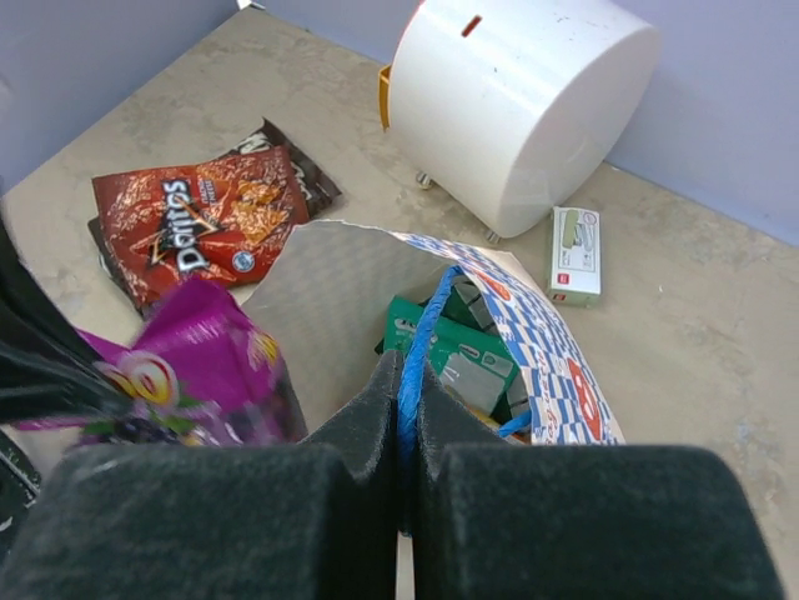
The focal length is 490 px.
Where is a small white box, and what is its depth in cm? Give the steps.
Location: (576, 265)
Edge pixels: (573, 208), (573, 304)
Span in pixels = 304 − 208 = 96 px
Physical span ≈ 11.7 cm
Depth = focal length × physical span ÷ span in pixels = 490 × 11.7 ÷ 96 = 59.7 cm
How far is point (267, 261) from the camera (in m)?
0.583
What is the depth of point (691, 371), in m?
0.530
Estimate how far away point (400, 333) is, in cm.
47.0
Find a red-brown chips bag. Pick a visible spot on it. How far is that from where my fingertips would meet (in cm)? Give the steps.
Where the fingertips would meet: at (404, 358), depth ≈ 15.0 cm
Red-brown chips bag: at (215, 219), depth ≈ 59.1 cm
Forward = object depth − fingertip depth = 59.1 − 15.0 = 44.1 cm
Right of the fingertips ≈ -23.2 cm
Down from the fingertips ≈ -12.1 cm
Distance = √(forward² + right² + down²) = √(44.1² + (-23.2)² + (-12.1)²) = 51.3 cm
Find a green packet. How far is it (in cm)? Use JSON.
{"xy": [472, 363], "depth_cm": 46.2}
